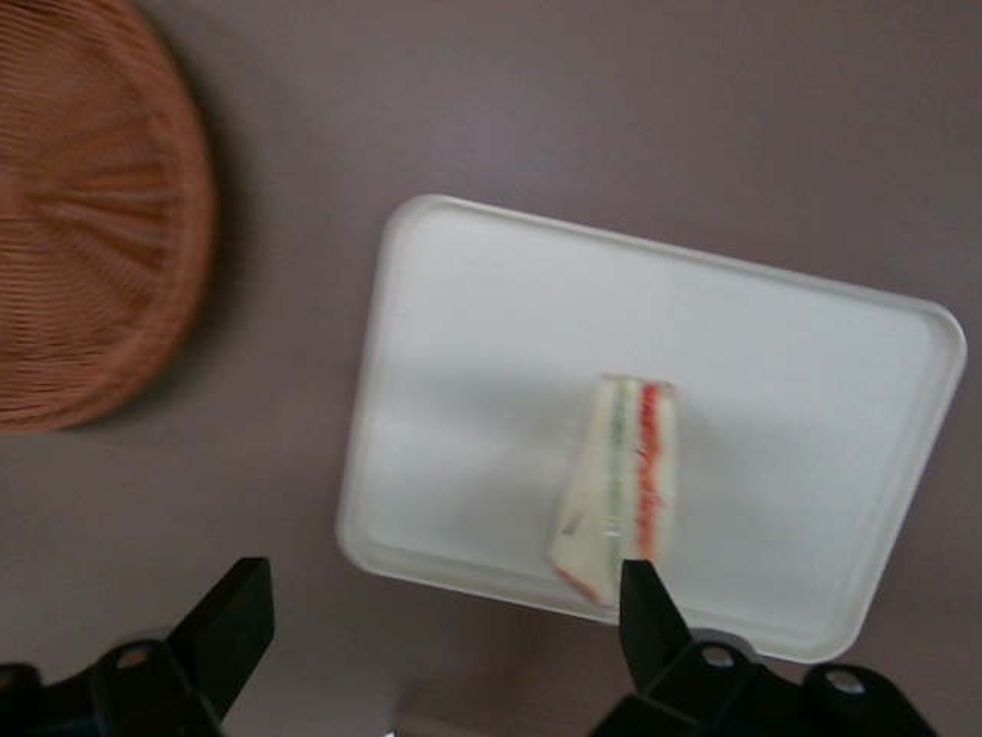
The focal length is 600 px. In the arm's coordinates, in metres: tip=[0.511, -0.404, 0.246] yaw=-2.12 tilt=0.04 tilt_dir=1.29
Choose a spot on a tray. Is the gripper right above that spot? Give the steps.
Tray: at (462, 386)
Spot straight below the gripper: (490, 390)
Offset right in the image ≈ -0.019 m
Offset up in the image ≈ 0.002 m
Image right, in the arm's axes = (cos(yaw), sin(yaw)) = (cos(-2.12), sin(-2.12)) = (-0.522, -0.853)
Image up, in the arm's axes = (-sin(yaw), cos(yaw)) = (0.853, -0.522)
Move = offset right * image right + offset up * image up = -0.019 * (-0.522, -0.853) + 0.002 * (0.853, -0.522) = (0.012, 0.015) m
New position = tip + move = (0.511, -0.404) + (0.012, 0.015) = (0.523, -0.389) m
Distance to move = sqrt(0.012^2 + 0.015^2) = 0.019 m
Lined up (within 0.02 m)? 0.019 < 0.02, so yes
